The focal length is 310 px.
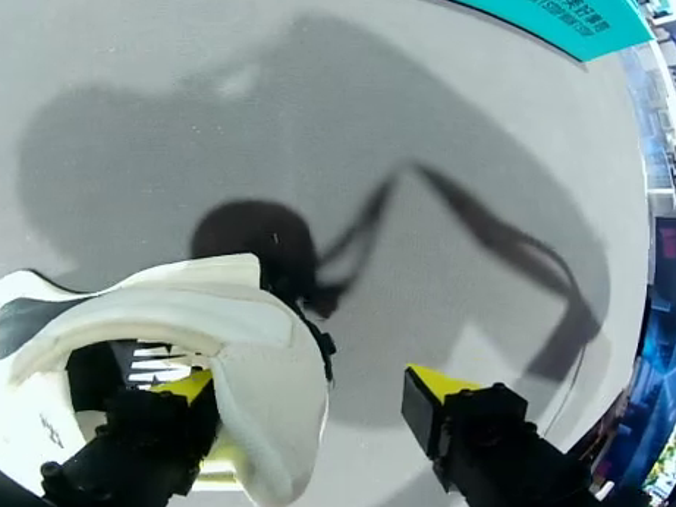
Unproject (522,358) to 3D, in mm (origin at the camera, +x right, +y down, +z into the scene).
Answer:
(181, 100, 252)

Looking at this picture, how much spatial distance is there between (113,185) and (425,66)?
8.87 inches

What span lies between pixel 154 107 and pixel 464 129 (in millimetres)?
212

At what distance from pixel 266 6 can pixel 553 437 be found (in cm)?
57.6

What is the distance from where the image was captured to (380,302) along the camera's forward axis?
0.650 feet

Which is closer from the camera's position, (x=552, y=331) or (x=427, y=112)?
(x=427, y=112)

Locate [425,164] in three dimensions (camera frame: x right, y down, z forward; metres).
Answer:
(0.060, -0.060, 0.200)

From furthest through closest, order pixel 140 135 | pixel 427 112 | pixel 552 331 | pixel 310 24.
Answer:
pixel 552 331 > pixel 427 112 > pixel 310 24 > pixel 140 135

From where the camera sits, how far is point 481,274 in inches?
8.78

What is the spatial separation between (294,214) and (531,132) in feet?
0.765

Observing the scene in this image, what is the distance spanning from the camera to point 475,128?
21.2cm

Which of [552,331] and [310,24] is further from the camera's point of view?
[552,331]

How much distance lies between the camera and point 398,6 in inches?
7.29

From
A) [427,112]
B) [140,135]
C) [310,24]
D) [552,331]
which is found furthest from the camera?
[552,331]

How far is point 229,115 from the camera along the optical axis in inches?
6.28

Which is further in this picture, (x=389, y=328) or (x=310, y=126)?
(x=389, y=328)

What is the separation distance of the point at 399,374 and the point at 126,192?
214 millimetres

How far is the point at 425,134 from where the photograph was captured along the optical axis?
19.8 cm

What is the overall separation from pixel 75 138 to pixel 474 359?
331 mm

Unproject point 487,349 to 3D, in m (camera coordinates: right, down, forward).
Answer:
(0.128, 0.080, 0.234)

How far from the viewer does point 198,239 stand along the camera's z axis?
0.529ft

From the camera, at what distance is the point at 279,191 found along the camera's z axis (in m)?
0.173

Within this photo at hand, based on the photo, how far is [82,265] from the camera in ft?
0.457
